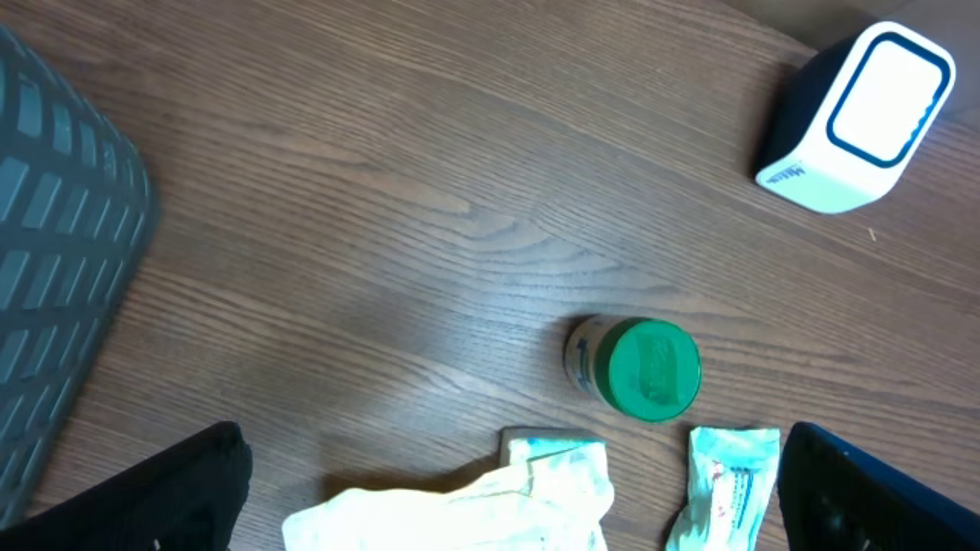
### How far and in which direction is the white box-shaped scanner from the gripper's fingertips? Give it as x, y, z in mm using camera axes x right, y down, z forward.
(278, -169, 269)

